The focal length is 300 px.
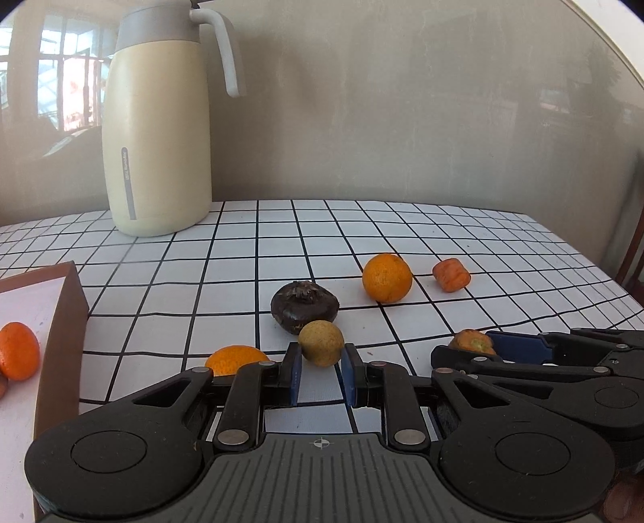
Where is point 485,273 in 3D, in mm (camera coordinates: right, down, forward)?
(177, -5, 294)

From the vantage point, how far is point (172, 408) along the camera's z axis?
0.220ft

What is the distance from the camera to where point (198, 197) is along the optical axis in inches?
12.46

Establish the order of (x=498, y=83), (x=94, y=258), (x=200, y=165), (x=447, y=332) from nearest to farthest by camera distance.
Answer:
1. (x=447, y=332)
2. (x=94, y=258)
3. (x=200, y=165)
4. (x=498, y=83)

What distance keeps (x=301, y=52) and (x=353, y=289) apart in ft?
1.111

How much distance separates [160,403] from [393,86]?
0.472 metres

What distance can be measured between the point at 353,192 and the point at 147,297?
34.8 centimetres

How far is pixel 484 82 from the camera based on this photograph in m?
0.383

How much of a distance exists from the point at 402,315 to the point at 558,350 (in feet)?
0.399

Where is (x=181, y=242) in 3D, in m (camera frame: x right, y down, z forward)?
(-0.150, -0.038, 0.294)

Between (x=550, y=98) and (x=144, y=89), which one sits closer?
(x=144, y=89)

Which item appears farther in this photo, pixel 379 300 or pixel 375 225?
pixel 375 225

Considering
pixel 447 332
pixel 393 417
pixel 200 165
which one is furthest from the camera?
pixel 200 165

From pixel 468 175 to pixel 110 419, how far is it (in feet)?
1.878

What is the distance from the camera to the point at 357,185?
0.458 meters

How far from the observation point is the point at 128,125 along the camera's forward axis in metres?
0.226

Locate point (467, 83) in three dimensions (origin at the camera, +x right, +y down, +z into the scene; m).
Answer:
(0.242, -0.327, 0.383)

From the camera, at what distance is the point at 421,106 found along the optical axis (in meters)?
0.400

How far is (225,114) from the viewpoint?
1.188ft

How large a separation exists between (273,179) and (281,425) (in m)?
0.368

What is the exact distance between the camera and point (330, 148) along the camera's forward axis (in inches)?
16.51

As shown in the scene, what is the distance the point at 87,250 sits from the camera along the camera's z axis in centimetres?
26.7

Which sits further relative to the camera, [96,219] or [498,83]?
[498,83]
